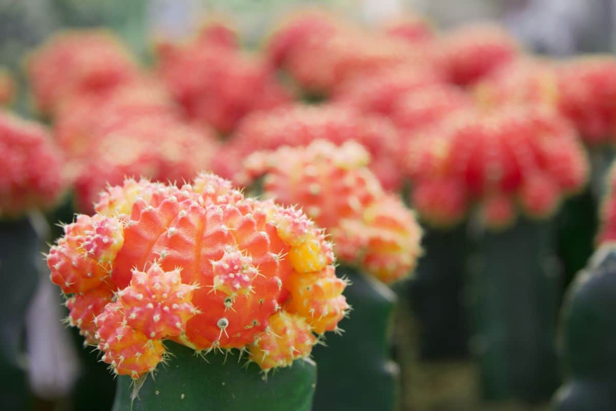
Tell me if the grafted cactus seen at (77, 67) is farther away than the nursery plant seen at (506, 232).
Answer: yes
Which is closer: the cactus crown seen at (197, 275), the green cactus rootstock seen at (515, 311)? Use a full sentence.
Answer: Of the cactus crown seen at (197, 275) and the green cactus rootstock seen at (515, 311), the lower depth value goes to the cactus crown.
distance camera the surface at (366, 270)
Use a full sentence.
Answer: The surface at (366, 270) appears at a camera distance of 27.2 centimetres.
